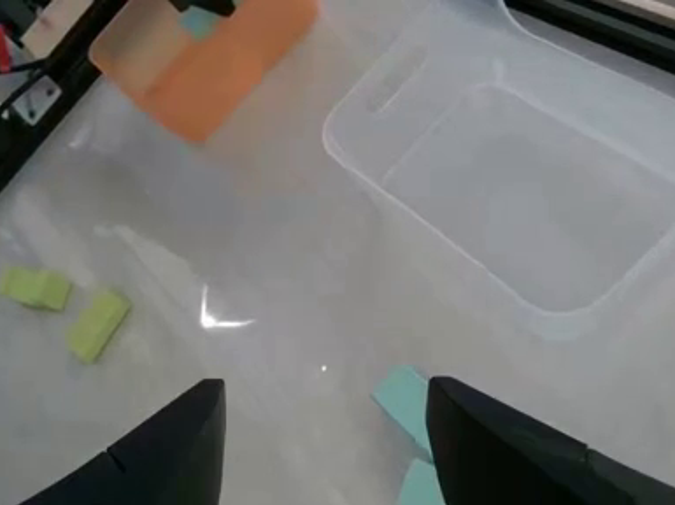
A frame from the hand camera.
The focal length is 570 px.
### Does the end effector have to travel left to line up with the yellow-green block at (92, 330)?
yes

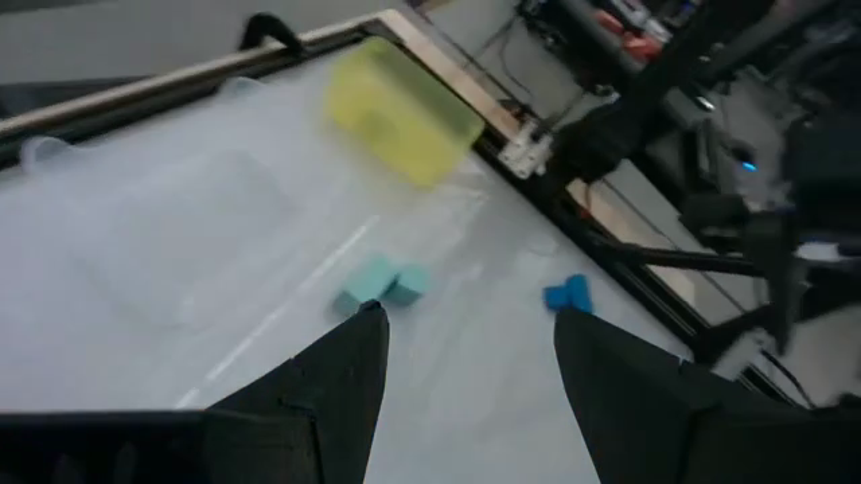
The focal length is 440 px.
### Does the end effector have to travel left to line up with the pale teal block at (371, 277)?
yes

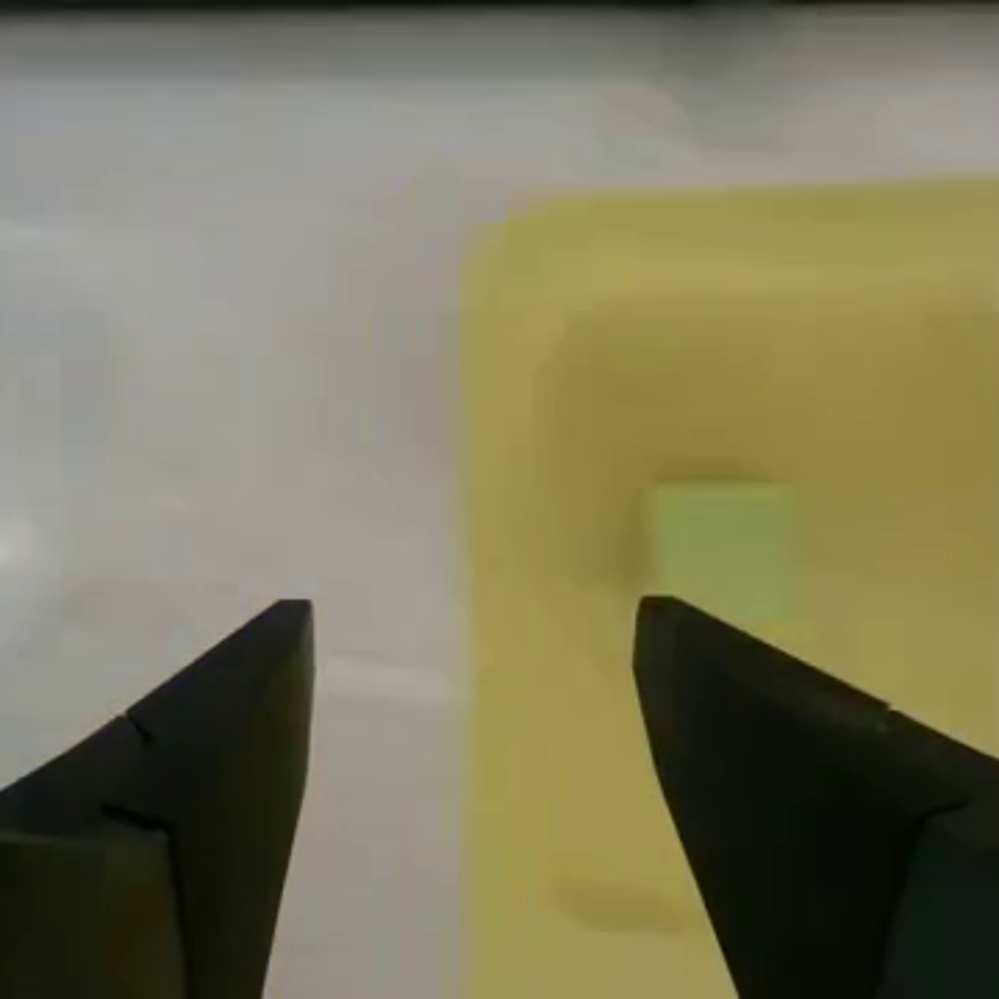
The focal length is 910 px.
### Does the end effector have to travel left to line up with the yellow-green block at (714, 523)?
no

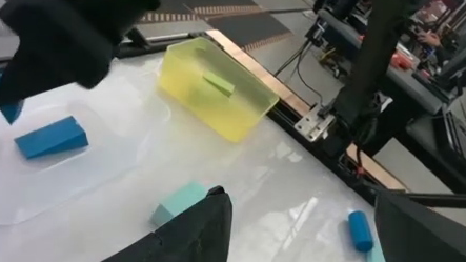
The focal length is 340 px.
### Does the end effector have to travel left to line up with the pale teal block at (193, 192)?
yes

